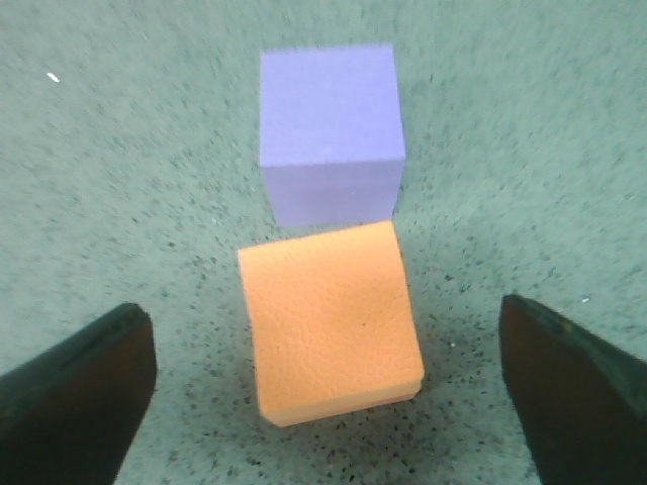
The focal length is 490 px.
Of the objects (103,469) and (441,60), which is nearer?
(103,469)

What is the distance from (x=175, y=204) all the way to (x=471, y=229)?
15.5cm

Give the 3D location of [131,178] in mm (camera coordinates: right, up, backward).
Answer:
(-105, 23, -272)

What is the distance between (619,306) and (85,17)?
0.351 metres

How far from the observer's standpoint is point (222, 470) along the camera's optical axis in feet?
0.687

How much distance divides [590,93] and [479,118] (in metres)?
0.066

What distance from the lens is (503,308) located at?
0.104 metres

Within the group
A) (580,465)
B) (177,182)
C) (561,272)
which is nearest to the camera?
(580,465)

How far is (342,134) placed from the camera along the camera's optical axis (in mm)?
207

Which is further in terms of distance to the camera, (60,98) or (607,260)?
(60,98)

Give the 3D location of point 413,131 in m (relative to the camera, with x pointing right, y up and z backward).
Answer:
(0.050, 0.049, -0.277)

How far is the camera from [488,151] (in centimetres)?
27.0

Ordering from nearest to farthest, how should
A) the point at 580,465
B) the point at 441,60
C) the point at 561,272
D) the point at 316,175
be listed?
1. the point at 580,465
2. the point at 316,175
3. the point at 561,272
4. the point at 441,60

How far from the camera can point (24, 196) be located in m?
0.270

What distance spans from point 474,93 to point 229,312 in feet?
0.599

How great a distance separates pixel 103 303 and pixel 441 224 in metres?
0.171

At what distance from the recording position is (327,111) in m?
0.212

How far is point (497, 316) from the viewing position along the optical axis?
232mm

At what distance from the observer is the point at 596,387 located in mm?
74

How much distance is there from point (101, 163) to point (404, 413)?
205 mm

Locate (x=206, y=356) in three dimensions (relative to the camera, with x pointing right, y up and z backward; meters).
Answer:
(-0.054, -0.063, -0.229)

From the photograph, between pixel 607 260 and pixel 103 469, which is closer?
pixel 103 469

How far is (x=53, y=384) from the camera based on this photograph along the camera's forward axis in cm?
7.2
